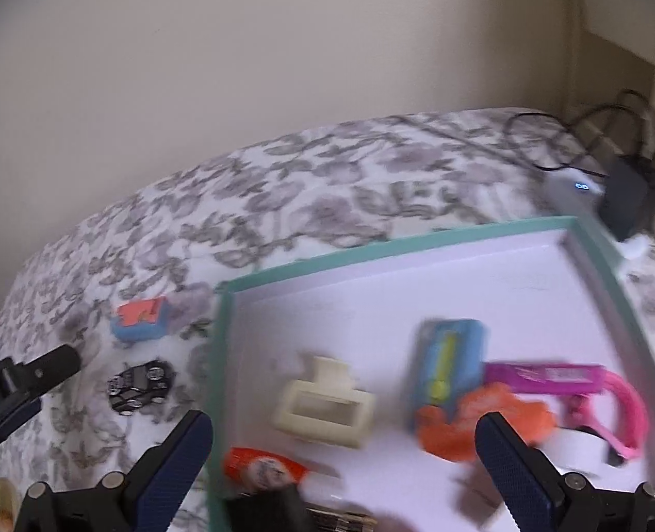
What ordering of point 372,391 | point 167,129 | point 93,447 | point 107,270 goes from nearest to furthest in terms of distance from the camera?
point 372,391 → point 93,447 → point 107,270 → point 167,129

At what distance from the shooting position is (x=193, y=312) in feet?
0.898

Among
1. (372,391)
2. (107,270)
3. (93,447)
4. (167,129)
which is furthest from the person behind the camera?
(167,129)

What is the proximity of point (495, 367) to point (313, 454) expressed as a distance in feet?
0.409

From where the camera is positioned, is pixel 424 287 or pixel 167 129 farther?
pixel 167 129

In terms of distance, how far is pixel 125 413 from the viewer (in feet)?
0.731

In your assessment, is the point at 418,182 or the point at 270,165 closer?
the point at 418,182

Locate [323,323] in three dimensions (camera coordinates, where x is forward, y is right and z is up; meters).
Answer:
(0.228, -0.003, -0.042)

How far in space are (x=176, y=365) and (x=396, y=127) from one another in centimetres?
38.3

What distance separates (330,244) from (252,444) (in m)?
0.169

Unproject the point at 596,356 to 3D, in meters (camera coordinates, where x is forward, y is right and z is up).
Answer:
(0.156, 0.188, -0.054)

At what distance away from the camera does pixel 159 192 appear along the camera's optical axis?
466 millimetres

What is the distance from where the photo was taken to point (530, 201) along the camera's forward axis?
0.850 feet

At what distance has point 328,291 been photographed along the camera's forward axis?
245mm

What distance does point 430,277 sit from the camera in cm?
23.1

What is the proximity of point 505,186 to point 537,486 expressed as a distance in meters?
0.293

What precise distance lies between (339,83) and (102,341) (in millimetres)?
463

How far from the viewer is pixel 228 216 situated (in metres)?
0.353

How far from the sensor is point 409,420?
6.66 inches

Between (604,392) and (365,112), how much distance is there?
463mm

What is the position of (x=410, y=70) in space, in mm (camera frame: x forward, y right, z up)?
(403, 117, 300)

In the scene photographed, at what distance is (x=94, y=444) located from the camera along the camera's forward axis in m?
0.209

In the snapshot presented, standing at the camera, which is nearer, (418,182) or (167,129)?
(418,182)
